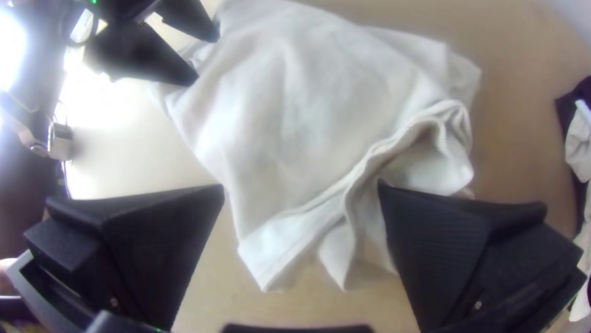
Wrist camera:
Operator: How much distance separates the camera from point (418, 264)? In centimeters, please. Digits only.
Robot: 6.8
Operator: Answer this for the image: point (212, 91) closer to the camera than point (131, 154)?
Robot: yes
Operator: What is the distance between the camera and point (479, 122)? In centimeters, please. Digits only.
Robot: 16.0
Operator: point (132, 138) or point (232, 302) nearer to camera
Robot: point (232, 302)
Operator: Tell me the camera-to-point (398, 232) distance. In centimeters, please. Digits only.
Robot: 8.3
